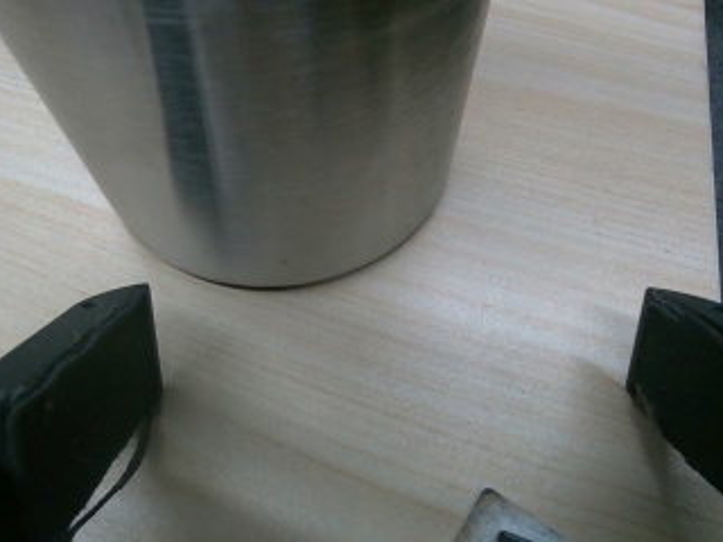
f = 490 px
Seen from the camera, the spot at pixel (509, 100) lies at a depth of six inches.
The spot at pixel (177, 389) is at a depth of four inches.
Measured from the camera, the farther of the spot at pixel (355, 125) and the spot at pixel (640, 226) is the spot at pixel (640, 226).
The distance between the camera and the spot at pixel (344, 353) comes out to four inches.
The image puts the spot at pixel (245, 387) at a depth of four inches.
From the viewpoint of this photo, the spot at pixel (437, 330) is four inches away.
